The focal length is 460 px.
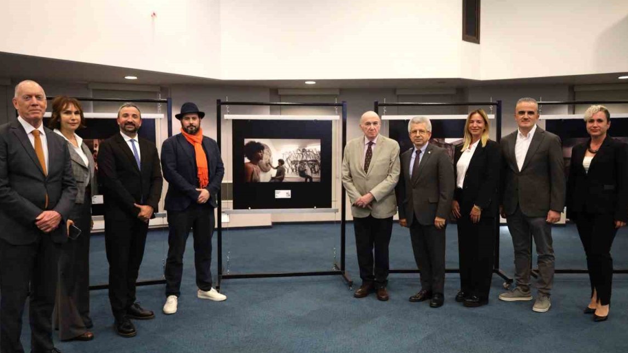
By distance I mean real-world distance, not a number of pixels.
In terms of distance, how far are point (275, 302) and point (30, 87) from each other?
2712mm

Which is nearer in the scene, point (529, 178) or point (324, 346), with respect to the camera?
point (324, 346)

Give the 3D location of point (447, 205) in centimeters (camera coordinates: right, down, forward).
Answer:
(117, 25, 401)

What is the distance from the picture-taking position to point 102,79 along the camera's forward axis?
779 centimetres

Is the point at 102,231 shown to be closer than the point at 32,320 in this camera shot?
No

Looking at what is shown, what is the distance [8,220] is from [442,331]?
3.08 metres

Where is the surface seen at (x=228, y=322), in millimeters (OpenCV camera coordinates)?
(-716, 1221, 3823)

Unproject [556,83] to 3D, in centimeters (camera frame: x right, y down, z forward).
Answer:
(462, -177, 872)

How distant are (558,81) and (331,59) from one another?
4252 mm

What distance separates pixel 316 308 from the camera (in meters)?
4.16

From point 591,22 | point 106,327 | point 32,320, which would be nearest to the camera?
point 32,320

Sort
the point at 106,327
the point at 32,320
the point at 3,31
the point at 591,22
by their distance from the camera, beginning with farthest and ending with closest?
the point at 591,22, the point at 3,31, the point at 106,327, the point at 32,320

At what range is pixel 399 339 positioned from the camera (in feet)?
11.3

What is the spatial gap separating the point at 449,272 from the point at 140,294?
334cm

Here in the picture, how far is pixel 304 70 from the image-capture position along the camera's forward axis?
7.52 metres

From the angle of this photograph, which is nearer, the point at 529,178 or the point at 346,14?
the point at 529,178

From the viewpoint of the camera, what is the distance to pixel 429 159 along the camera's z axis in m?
4.06

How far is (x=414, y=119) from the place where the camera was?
4146 mm

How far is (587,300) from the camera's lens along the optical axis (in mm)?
4334

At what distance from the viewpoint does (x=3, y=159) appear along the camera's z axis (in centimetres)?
262

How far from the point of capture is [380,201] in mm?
4289

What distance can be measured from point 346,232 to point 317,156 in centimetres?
329

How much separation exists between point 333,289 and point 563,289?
2379mm
